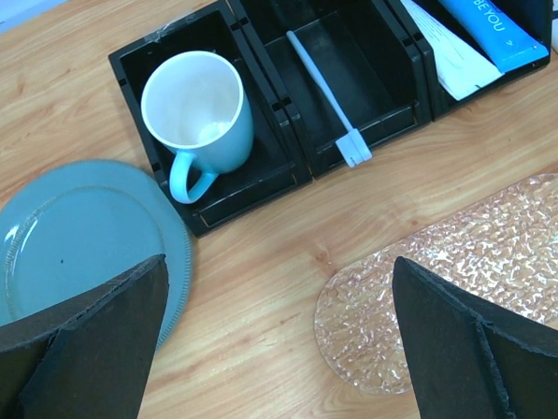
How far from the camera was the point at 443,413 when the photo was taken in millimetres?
101

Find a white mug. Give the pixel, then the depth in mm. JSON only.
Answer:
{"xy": [197, 110], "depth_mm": 386}

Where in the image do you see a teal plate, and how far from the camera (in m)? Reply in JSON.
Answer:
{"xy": [76, 251], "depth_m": 0.405}

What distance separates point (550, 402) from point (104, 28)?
0.54m

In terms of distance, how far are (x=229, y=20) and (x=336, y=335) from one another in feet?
0.98

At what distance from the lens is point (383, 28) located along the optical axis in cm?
35.2

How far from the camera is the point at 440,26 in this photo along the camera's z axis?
0.37 metres

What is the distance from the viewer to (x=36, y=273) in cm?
40.3

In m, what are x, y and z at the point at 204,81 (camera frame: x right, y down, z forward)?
(-0.065, -0.111, 0.354)

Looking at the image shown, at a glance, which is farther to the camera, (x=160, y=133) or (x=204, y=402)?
(x=204, y=402)

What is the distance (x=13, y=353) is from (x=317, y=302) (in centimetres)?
32.4

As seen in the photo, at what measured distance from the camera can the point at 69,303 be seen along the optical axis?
3.83 inches

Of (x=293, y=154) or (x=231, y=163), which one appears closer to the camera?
(x=293, y=154)

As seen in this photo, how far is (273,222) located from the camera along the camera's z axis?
0.40m

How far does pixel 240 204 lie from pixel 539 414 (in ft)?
1.03

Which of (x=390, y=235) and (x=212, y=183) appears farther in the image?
(x=212, y=183)

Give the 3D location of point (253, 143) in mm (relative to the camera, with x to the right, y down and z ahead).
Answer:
(-26, -67, 413)

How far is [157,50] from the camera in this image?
0.38 metres

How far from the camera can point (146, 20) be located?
473 mm
